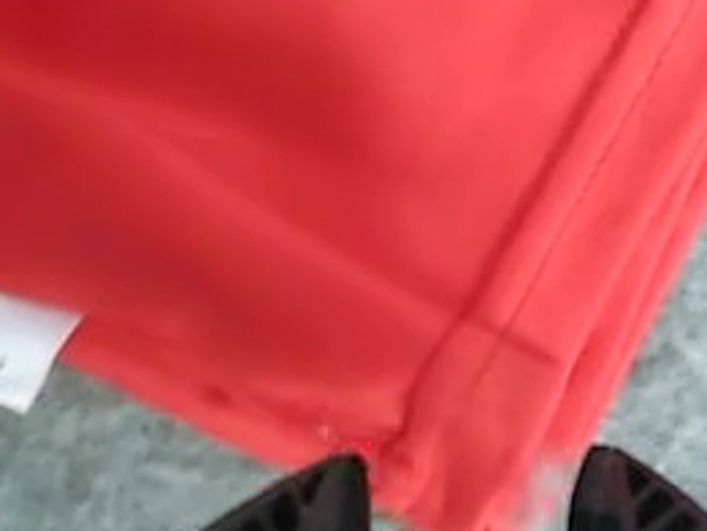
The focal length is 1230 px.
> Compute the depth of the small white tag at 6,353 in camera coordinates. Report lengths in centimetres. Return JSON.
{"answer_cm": 19.5}
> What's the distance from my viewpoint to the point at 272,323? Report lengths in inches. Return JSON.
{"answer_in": 7.5}
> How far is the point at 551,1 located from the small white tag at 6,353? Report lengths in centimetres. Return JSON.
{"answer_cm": 9.9}
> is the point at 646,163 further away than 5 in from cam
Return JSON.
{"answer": true}
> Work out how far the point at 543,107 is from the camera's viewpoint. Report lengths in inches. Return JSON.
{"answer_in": 7.4}
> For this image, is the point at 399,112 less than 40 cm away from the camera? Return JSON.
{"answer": true}
